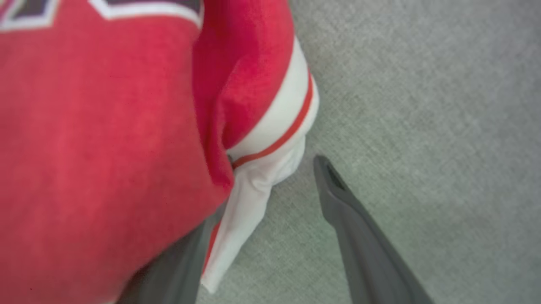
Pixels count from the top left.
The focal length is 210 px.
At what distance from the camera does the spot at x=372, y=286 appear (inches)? about 2.2 in
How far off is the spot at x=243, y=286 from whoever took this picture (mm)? about 116 mm
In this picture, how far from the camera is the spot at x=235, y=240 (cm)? about 10.0 cm
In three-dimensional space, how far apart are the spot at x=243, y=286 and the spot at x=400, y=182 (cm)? about 10.2 cm
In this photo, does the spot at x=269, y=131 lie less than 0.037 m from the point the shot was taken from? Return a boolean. false
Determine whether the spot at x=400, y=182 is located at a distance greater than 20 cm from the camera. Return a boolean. false
